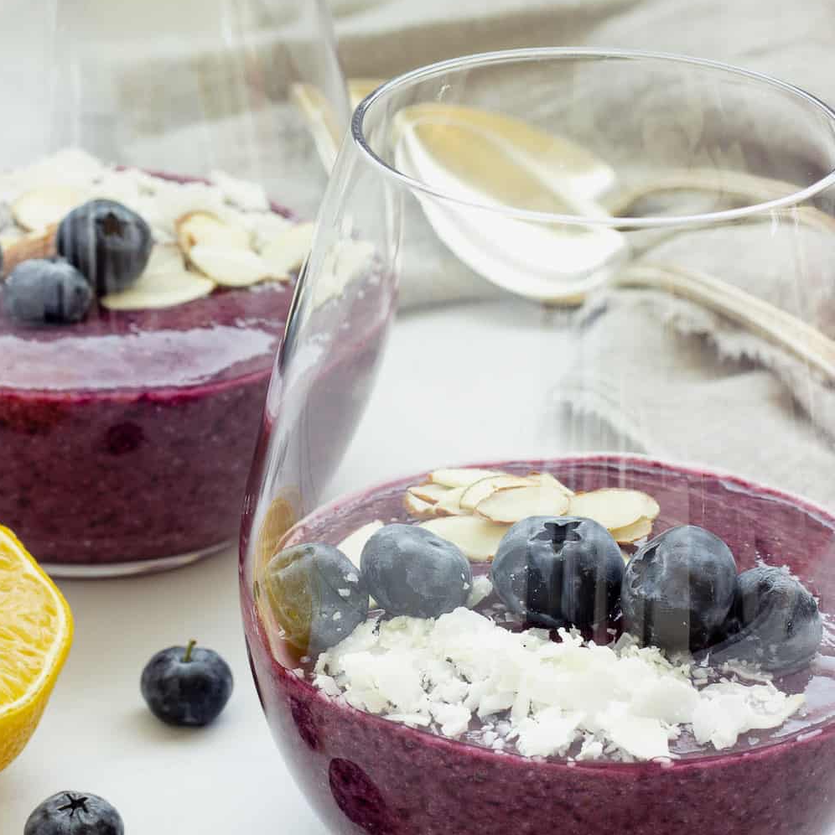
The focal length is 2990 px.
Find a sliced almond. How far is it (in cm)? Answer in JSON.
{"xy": [159, 291], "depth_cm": 47.4}
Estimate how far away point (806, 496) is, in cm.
39.0
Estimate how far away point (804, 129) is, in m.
0.402
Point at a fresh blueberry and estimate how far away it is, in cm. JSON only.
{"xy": [559, 573], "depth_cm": 36.8}
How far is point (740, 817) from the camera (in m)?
0.367
